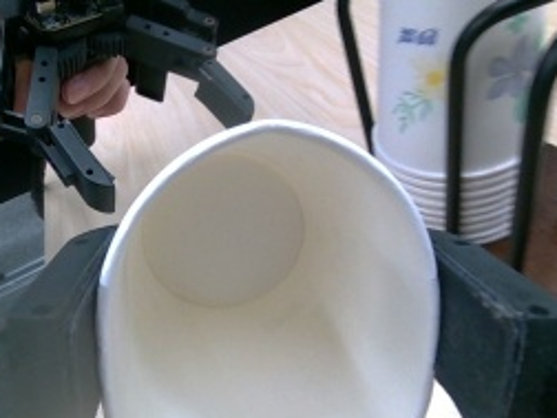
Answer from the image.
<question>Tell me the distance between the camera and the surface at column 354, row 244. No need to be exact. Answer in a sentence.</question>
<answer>The surface at column 354, row 244 sits about 12 cm away.</answer>
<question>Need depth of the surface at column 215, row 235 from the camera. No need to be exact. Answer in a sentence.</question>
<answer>Its depth is about 15 cm.</answer>
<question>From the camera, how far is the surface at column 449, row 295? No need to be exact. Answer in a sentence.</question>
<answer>I'd say 9 cm.</answer>
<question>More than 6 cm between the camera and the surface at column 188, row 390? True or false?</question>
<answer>true</answer>
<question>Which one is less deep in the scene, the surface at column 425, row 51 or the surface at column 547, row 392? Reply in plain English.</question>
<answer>The surface at column 547, row 392, by the look of it.</answer>
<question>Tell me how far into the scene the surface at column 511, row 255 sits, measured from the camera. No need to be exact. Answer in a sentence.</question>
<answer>The surface at column 511, row 255 sits about 18 cm away.</answer>
